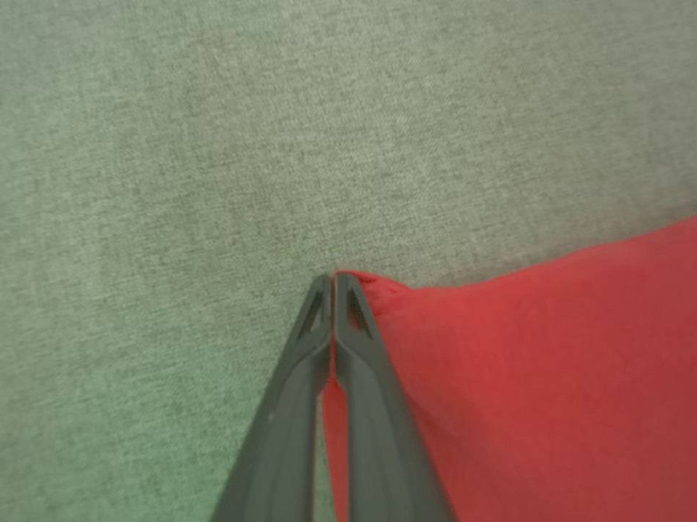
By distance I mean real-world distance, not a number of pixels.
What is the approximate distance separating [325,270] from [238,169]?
38mm

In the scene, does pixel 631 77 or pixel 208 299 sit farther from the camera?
pixel 631 77

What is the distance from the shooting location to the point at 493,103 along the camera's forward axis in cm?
11.2

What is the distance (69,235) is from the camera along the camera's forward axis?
0.091 m

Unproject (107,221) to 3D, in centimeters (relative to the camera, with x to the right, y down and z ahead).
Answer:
(-6.6, -1.1, 9.2)

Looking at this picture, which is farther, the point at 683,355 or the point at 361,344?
the point at 683,355

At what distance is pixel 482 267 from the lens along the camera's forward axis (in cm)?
10.4

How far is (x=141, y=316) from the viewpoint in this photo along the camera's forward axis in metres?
0.091

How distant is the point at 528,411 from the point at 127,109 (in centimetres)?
14.4

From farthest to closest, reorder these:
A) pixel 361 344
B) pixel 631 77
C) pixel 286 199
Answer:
1. pixel 631 77
2. pixel 286 199
3. pixel 361 344

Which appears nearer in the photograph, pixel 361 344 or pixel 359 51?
pixel 361 344

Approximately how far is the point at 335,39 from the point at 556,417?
0.131 meters

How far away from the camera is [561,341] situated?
0.107 m

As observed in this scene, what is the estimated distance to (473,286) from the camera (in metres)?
0.103

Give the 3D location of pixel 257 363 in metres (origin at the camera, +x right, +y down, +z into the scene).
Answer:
(-0.025, 0.028, 0.093)

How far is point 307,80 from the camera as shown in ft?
0.345

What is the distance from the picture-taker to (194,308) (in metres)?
0.093

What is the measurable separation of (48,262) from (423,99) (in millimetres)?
117

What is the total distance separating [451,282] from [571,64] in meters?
0.083

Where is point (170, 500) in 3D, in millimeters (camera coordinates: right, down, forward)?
(-48, 65, 88)

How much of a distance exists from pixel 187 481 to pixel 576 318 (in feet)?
0.397

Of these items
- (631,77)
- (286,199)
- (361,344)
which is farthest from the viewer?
(631,77)

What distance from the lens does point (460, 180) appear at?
107 millimetres
